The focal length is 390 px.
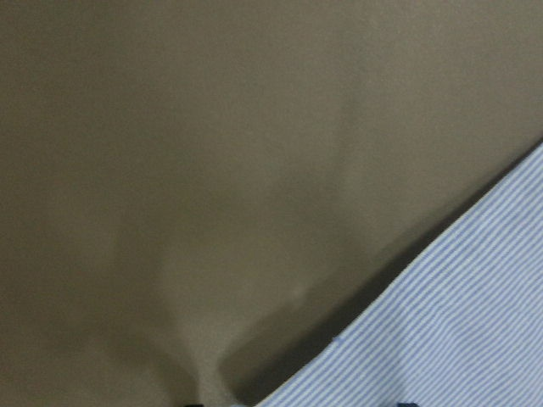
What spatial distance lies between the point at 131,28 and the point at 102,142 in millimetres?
39

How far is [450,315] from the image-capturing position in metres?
0.159

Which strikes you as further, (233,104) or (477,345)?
(477,345)

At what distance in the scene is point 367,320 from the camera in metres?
0.150

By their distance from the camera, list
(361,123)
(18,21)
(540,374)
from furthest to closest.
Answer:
(540,374) → (361,123) → (18,21)

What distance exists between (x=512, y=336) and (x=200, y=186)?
0.145m

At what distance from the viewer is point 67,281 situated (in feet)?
0.434

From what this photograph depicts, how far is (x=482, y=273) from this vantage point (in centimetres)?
16.1

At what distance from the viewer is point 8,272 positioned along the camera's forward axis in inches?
5.03

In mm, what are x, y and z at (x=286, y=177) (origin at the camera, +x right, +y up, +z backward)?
(5, 10, -146)

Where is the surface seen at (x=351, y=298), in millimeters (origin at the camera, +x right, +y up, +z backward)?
(32, -37, -157)

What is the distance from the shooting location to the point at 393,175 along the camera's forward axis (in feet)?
0.510

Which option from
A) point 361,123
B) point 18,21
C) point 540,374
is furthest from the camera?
point 540,374

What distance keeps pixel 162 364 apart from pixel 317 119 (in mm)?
106

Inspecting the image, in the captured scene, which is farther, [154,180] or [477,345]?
[477,345]

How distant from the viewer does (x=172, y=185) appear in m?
0.137

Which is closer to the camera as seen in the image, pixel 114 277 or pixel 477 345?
pixel 114 277

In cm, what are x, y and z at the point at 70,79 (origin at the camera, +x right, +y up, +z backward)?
(-6.5, 4.1, -12.6)

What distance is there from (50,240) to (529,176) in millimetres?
187

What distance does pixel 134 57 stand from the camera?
13.0cm

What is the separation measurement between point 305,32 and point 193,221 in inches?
3.11

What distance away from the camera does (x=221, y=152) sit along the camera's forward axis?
5.49 inches

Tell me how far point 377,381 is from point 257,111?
0.374ft
